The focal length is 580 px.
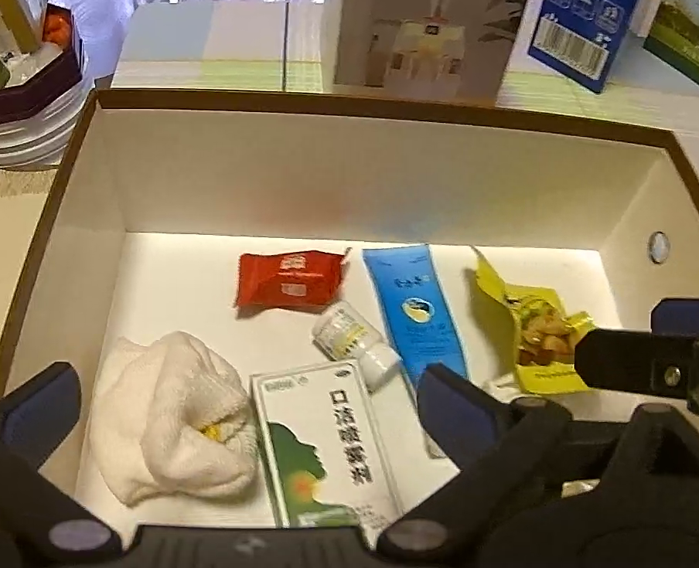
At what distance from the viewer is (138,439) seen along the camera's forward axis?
237mm

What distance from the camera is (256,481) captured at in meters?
0.273

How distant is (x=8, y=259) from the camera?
0.644 meters

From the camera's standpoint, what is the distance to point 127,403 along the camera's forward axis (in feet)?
0.810

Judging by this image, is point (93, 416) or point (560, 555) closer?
point (560, 555)

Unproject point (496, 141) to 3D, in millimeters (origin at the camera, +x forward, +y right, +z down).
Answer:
(305, 83, -76)

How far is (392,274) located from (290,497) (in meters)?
0.158

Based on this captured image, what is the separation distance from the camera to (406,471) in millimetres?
293

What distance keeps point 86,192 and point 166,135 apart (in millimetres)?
53

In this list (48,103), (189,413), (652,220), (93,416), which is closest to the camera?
(189,413)

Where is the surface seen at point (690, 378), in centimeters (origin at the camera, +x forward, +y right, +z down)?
(14.8, 10.2, 3.0)

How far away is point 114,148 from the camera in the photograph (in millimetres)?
287

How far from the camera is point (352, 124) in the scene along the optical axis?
28.8 cm

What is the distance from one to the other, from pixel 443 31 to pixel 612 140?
0.143 m

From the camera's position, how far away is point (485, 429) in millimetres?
110

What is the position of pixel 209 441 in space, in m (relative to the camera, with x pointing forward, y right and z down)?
(0.237, -0.058, 0.069)

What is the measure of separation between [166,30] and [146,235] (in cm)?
25.7

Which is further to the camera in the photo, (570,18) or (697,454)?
(570,18)

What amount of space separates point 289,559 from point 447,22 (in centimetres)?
37.8

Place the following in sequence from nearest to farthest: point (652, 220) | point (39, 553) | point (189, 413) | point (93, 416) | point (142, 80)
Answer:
point (39, 553) < point (189, 413) < point (93, 416) < point (652, 220) < point (142, 80)

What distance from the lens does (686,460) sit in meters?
0.076

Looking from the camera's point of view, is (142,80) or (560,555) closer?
(560,555)

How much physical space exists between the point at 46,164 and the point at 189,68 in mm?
558
